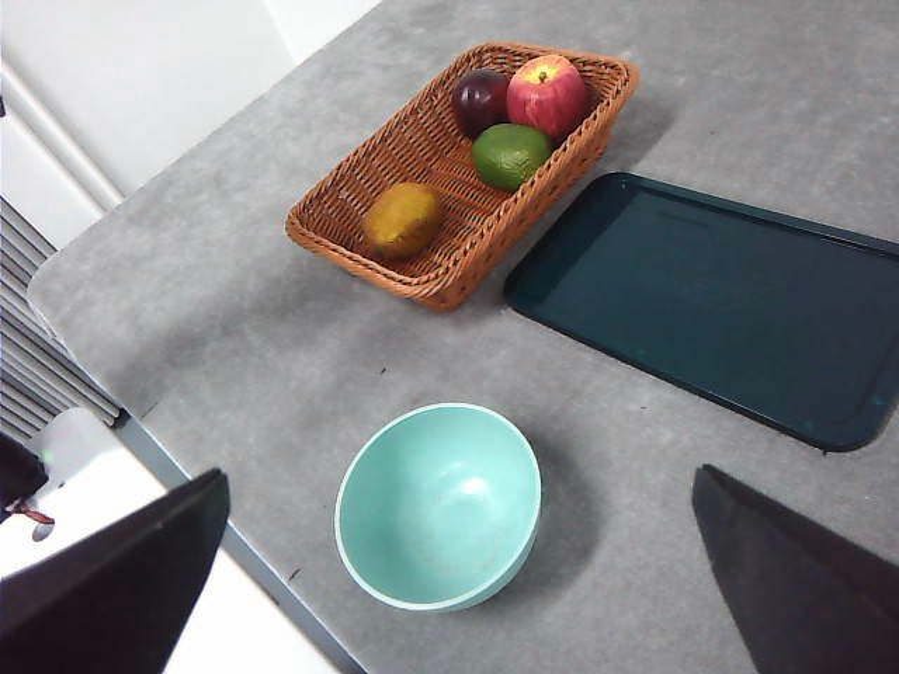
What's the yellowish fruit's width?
70 millimeters
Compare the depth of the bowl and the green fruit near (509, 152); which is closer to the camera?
the bowl
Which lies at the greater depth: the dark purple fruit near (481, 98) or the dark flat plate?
the dark purple fruit
